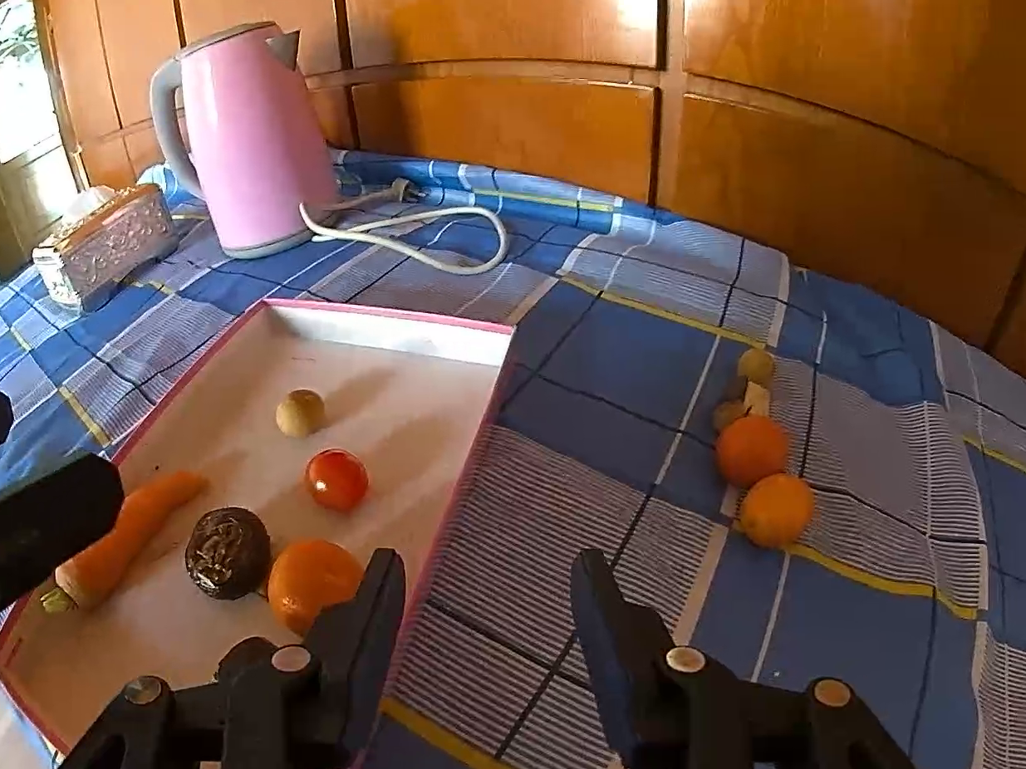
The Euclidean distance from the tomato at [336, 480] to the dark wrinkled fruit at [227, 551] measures 6.1 cm.
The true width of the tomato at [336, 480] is 3.2 cm.
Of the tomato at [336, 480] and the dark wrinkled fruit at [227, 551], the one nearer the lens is the dark wrinkled fruit.
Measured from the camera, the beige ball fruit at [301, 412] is 26.3 cm away.
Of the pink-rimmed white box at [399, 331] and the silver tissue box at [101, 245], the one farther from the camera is the silver tissue box.
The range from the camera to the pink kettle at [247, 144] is 39.4 cm.
